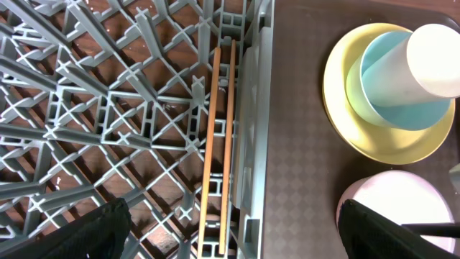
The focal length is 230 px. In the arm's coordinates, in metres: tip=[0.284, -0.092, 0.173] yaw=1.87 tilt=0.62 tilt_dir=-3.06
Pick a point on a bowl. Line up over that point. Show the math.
Bowl: pixel (414, 117)
Where the gripper would land: (208, 183)
Gap right in the image ≈ 0.243 m
Gap up in the image ≈ 0.078 m
Image right, in the arm's axes = (cos(yaw), sin(yaw)) = (cos(1.87), sin(1.87)) = (-0.295, 0.956)
Image up, in the arm's axes = (-sin(yaw), cos(yaw)) = (-0.956, -0.295)
Move = gap right × image right + gap up × image up = 0.243 × (-0.295, 0.956) + 0.078 × (-0.956, -0.295) = (-0.146, 0.209) m
New position = tip + move = (0.284, -0.092) + (-0.146, 0.209) = (0.138, 0.117) m
Distance to move = √((-0.146)² + 0.209²) = 0.255 m
Already lined up (within 0.02 m)? 0.255 ≥ 0.02, so no
